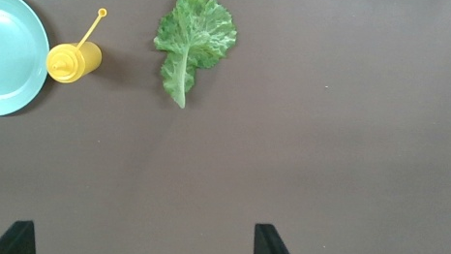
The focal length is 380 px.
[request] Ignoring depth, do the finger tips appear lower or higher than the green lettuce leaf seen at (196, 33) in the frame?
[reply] Lower
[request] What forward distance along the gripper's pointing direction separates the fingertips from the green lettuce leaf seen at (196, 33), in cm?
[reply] 42.4 cm
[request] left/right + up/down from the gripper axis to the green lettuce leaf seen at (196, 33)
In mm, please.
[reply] Right 52 mm / up 106 mm
